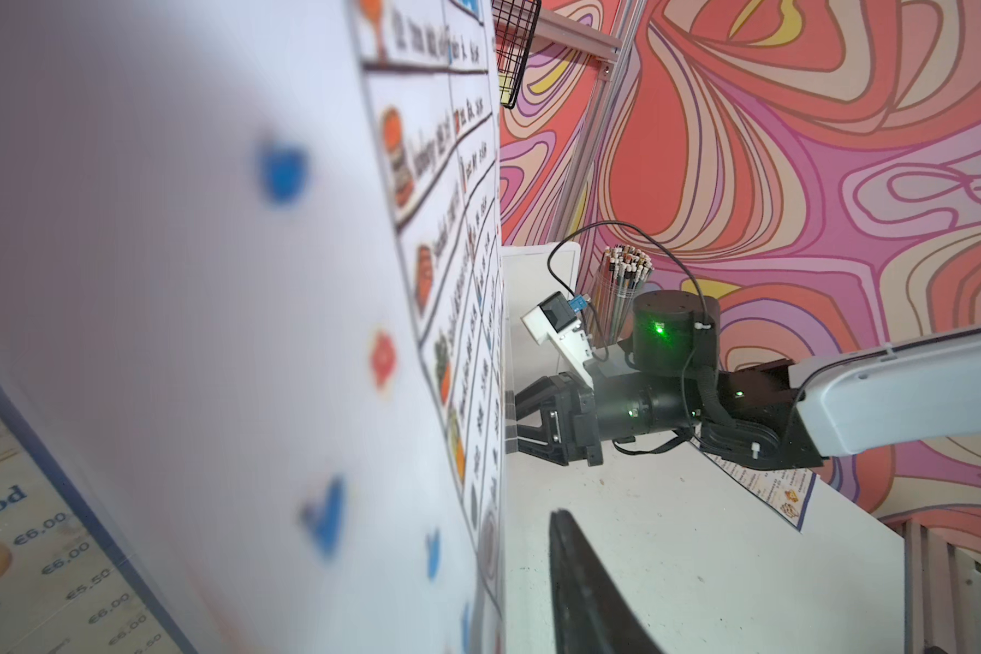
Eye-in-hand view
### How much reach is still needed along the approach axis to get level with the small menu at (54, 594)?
0.024 metres.

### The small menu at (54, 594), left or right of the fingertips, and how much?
0.175 metres to the left.

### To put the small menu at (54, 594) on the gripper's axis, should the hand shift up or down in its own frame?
Down.

